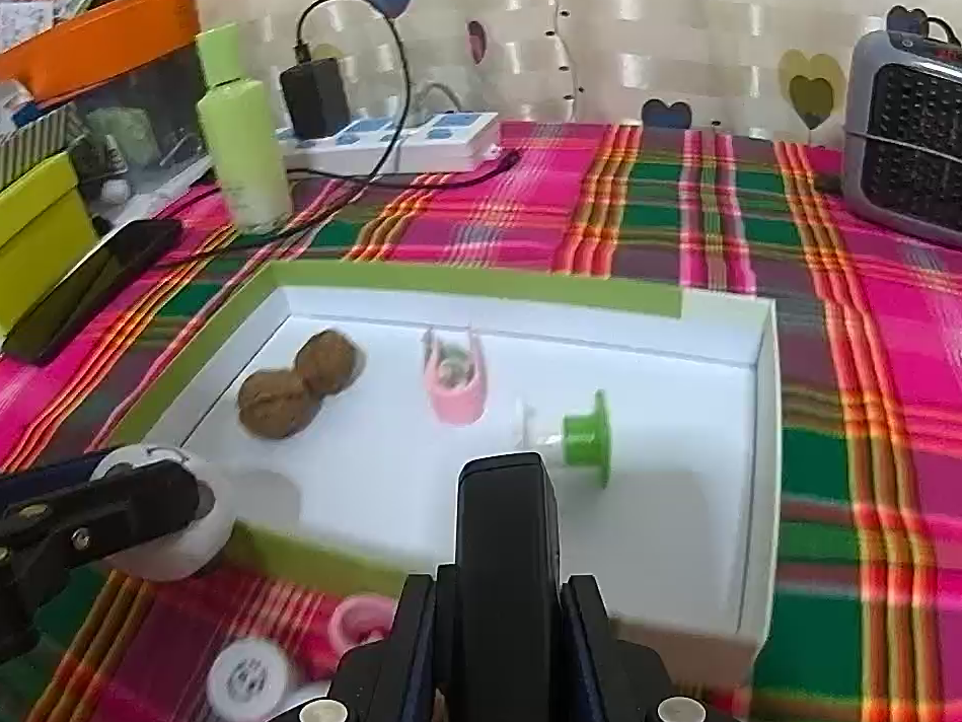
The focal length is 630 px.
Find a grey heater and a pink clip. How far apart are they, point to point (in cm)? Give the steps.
Grey heater: at (934, 117), depth ≈ 26.6 cm
Pink clip: at (455, 373), depth ≈ 24.6 cm
Difference across the image ≈ 32.3 cm
Depth difference = 26.6 - 24.6 = 2.0 cm
Straight-line distance = √(difference across the image² + depth difference²) = √(32.3² + 2.0²) = 32.4 cm
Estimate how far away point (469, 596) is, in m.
0.107
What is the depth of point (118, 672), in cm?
18.3
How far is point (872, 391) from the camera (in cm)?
23.5
